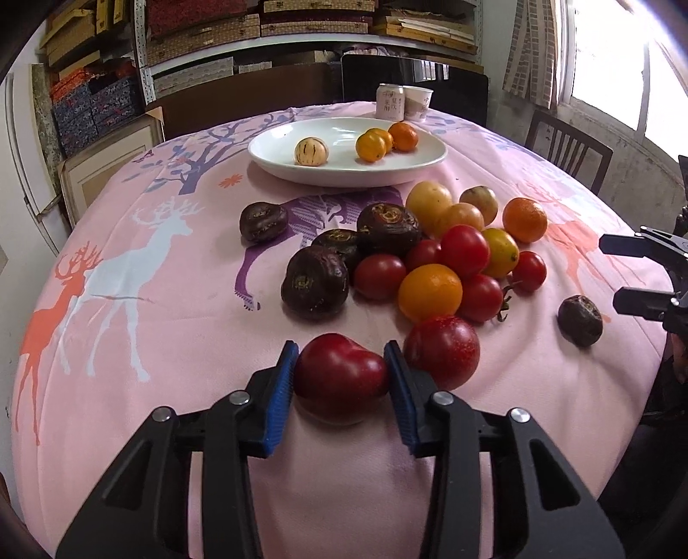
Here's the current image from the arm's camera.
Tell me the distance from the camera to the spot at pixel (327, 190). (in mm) 265 mm.
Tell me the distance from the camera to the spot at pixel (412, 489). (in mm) 83 mm.
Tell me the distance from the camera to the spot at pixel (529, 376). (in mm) 111 mm.
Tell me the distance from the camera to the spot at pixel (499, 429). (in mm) 63 mm.
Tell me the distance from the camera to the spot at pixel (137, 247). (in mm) 205 mm.
